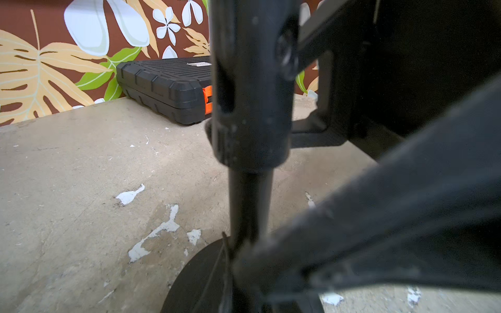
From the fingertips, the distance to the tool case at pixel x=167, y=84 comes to 32.1 centimeters.
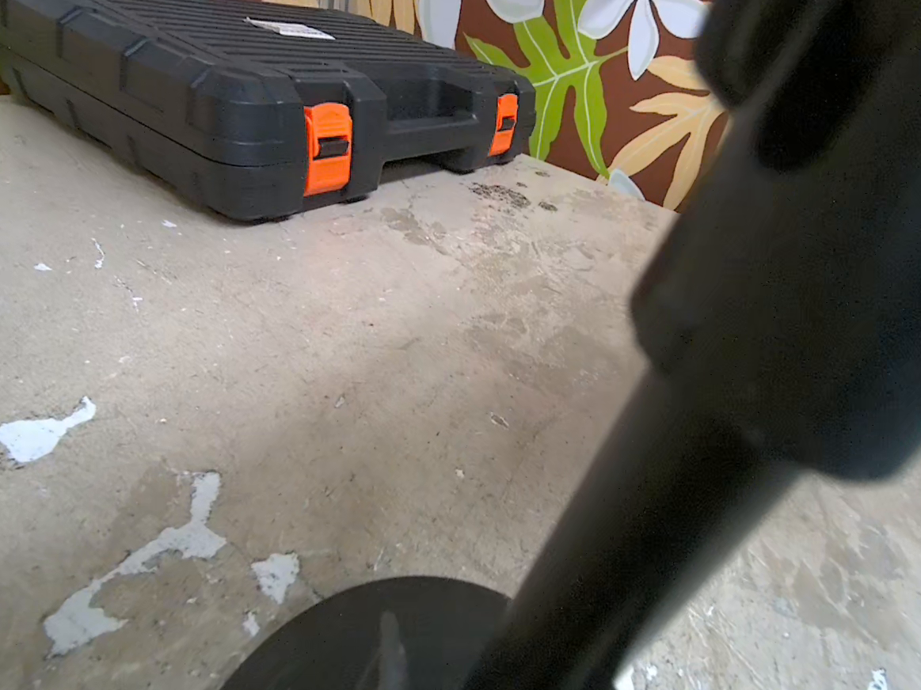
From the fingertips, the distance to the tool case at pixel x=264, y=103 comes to 29.8 centimeters.
